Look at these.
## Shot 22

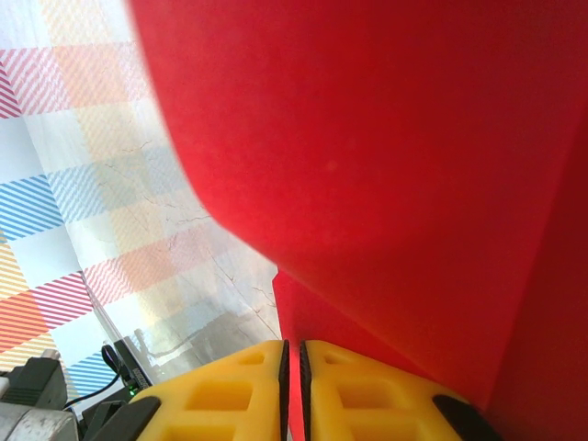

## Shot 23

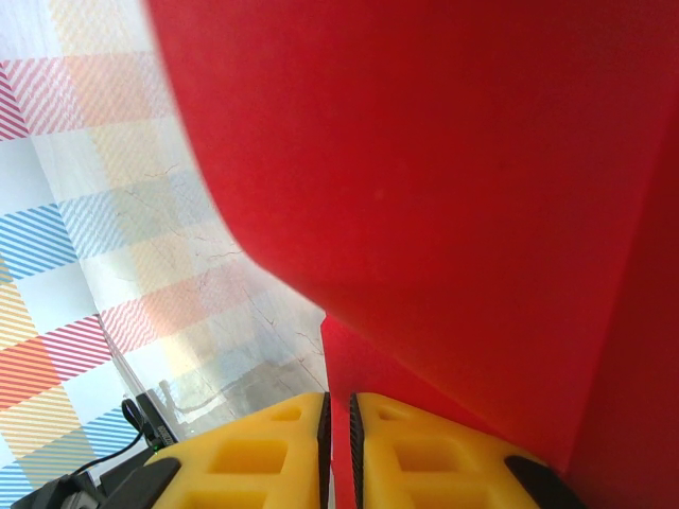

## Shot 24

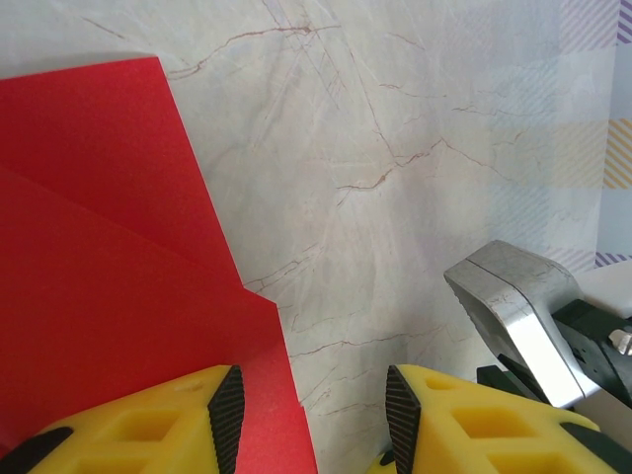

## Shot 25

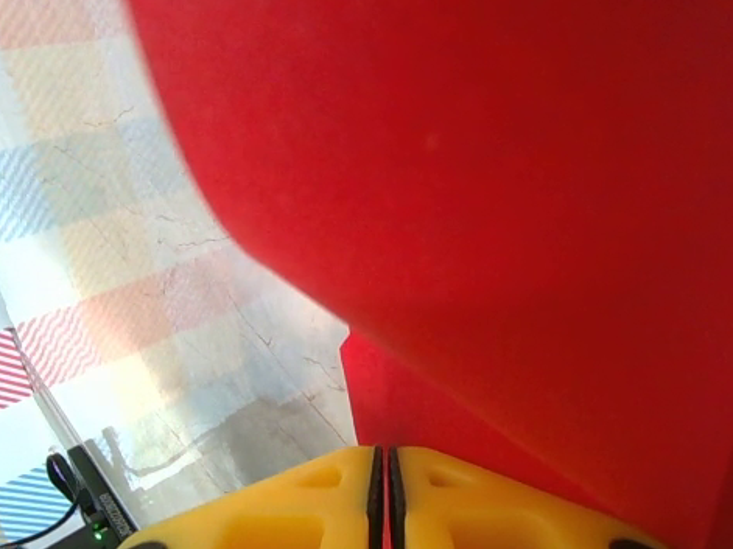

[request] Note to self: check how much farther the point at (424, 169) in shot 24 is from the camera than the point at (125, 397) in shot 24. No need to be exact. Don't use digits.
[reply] Three inches.
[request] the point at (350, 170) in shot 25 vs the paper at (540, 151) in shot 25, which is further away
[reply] The point at (350, 170) in shot 25.
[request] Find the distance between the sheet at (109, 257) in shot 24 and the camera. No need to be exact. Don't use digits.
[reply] Three inches.
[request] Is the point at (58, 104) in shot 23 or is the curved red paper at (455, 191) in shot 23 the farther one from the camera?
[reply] The point at (58, 104) in shot 23.
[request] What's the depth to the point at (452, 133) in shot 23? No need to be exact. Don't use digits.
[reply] Two inches.
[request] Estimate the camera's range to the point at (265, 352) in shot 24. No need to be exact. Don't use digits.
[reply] Four inches.
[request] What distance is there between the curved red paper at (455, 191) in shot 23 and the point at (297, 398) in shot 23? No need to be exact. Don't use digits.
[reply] Two inches.
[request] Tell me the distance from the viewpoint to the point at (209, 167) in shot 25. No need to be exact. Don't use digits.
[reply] Five inches.
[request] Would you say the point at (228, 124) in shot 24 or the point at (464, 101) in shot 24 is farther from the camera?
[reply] The point at (464, 101) in shot 24.
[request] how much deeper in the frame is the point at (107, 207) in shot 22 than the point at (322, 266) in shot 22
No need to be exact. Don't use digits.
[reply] Seven inches.
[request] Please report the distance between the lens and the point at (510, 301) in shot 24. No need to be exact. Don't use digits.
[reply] Four inches.
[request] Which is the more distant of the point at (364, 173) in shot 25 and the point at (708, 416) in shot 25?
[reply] The point at (364, 173) in shot 25.
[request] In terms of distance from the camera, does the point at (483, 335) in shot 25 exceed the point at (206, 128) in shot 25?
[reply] No.
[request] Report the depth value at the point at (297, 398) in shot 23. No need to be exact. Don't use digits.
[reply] Three inches.
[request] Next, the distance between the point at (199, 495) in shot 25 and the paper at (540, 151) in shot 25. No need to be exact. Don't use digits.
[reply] Eight inches.
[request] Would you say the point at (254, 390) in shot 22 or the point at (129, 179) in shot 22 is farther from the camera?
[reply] The point at (129, 179) in shot 22.
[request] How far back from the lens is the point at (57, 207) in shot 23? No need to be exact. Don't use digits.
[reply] Twenty-two inches.
